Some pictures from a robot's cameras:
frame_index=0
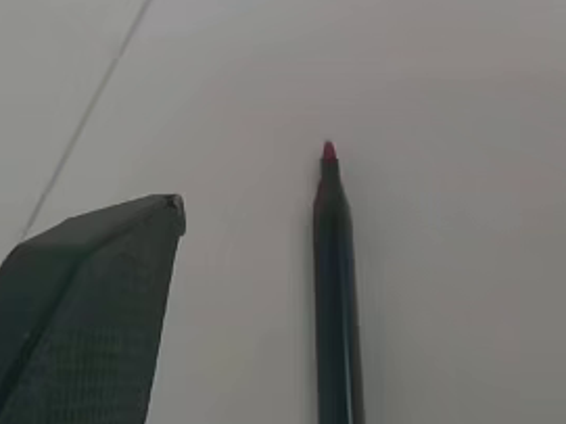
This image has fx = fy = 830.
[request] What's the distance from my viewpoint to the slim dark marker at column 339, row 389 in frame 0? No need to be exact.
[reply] Approx. 19 centimetres.
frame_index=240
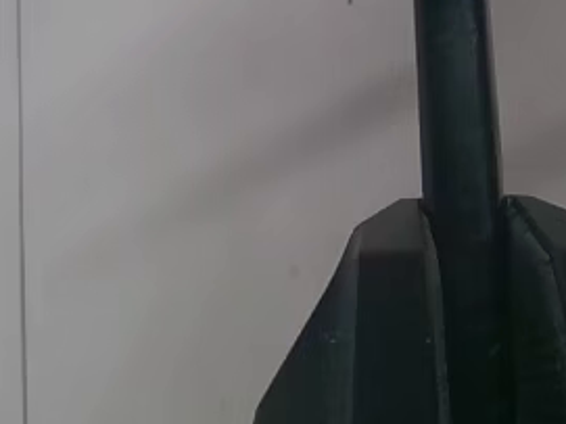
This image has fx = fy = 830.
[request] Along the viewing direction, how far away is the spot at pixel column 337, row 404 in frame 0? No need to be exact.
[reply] Approx. 19 centimetres.
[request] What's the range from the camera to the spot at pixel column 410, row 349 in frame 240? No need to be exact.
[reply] Approx. 7 centimetres.
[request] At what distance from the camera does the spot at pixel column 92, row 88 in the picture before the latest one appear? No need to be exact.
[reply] Approx. 29 centimetres.
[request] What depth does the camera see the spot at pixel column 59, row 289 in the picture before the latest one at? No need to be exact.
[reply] Approx. 7 centimetres.
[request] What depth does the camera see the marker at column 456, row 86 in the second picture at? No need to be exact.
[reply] Approx. 9 centimetres.
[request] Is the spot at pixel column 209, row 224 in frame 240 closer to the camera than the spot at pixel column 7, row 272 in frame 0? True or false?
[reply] False.
